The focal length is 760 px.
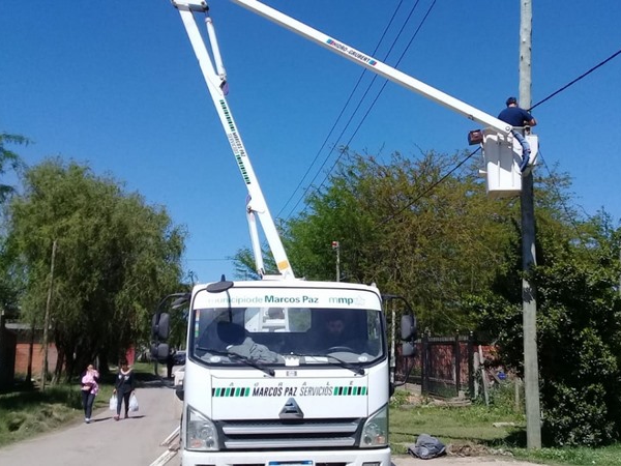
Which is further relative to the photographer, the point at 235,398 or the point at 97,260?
the point at 97,260

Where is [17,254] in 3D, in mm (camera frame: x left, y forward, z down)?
(7648, 20301, 554)

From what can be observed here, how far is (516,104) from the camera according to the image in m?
13.2

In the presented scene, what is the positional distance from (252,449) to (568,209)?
102 feet

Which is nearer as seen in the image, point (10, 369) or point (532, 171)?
point (532, 171)

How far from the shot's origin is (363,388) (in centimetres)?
826

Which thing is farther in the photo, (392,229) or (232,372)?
(392,229)

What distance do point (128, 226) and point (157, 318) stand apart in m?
28.9

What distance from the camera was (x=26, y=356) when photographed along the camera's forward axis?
55654 millimetres

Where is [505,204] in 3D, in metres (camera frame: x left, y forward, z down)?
(-8.10, 31.39, -1.18)

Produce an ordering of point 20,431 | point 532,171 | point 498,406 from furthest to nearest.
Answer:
point 498,406 > point 20,431 > point 532,171

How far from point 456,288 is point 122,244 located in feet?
54.4

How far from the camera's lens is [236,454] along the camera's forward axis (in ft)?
25.7

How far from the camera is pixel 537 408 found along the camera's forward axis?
42.1 ft

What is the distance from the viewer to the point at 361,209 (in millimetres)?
31998

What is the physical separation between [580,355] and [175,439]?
9.00m

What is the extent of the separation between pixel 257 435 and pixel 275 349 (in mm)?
968

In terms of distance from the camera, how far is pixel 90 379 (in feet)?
74.0

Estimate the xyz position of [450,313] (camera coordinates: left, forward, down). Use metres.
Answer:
(-5.67, 30.64, 3.24)

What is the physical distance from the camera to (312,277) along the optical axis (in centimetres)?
3253

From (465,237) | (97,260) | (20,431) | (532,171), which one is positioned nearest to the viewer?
(532,171)

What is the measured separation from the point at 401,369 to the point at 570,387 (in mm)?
20336

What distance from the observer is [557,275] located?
12.9 metres
